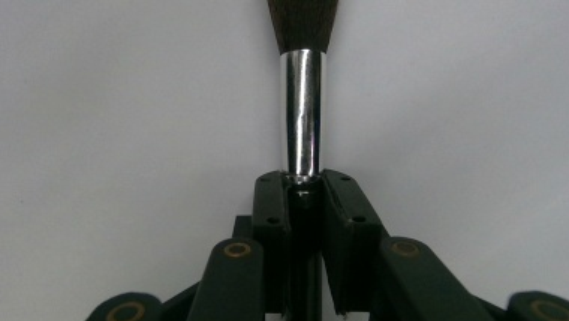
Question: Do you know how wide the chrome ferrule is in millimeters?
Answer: 11

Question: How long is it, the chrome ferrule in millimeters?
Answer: 34

